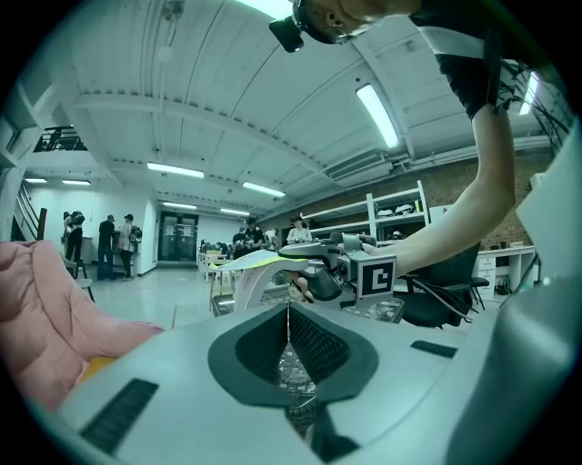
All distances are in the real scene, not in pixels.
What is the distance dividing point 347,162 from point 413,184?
1.60m

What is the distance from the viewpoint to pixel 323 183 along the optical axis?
12.822 ft

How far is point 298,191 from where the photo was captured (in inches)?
175.82

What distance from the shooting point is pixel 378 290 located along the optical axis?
161 millimetres

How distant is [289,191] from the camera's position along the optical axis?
4441 millimetres

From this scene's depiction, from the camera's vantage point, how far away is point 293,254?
0.23 m

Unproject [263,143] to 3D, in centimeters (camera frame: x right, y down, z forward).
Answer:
(-46.0, -160.0, 211.9)

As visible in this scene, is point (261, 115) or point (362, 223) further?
point (362, 223)

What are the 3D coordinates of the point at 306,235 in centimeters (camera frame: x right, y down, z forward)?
(32.3, 2.3, 271.3)

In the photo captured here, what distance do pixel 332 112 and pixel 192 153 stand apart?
2.85 metres

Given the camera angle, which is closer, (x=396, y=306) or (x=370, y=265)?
(x=370, y=265)

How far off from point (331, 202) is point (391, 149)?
2176 mm

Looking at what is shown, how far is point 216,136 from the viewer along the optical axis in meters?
2.05

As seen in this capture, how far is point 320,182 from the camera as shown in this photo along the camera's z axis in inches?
151.43

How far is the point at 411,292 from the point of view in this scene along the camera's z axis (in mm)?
1047

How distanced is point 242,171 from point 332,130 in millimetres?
2344

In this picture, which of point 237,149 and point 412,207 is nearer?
point 412,207

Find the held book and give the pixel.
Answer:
(264,262)
